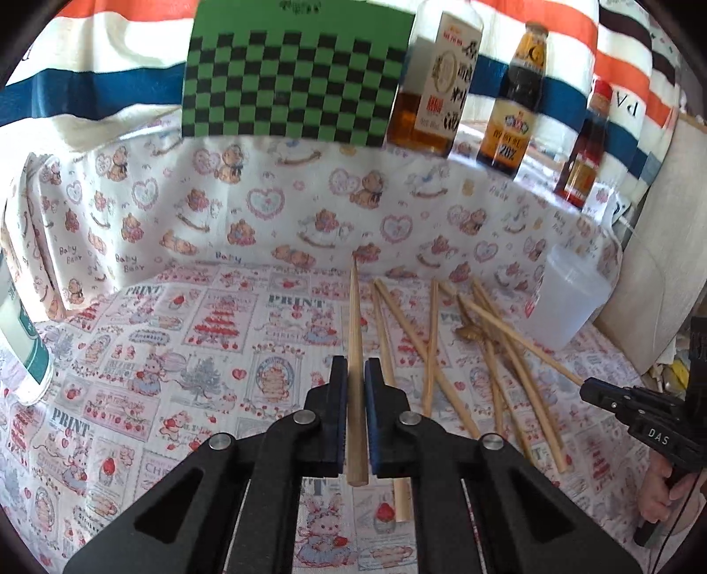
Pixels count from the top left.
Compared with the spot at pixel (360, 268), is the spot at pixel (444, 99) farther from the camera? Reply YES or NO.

NO

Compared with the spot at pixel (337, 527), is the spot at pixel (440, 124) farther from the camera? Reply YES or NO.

YES

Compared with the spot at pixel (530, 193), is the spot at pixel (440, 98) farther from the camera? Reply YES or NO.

NO

